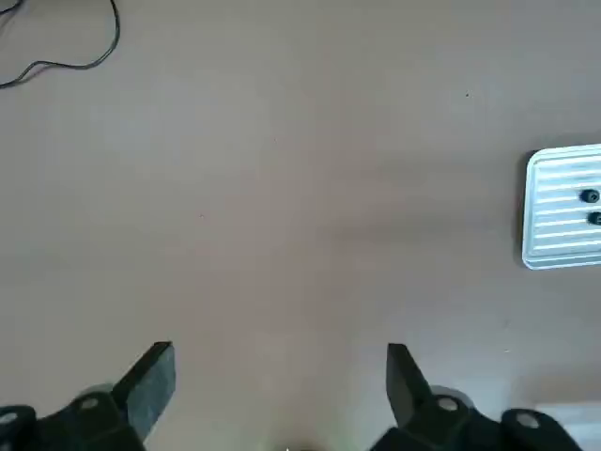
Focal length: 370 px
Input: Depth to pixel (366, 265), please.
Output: Roughly 61.2 cm from the viewpoint.
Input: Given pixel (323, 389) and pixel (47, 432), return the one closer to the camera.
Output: Pixel (47, 432) is closer.
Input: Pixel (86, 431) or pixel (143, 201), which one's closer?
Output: It looks like pixel (86, 431) is nearer.
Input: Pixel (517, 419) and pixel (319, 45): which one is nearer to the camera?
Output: Pixel (517, 419) is the nearer one.
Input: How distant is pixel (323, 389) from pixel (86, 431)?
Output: I'd say 64.2 cm.
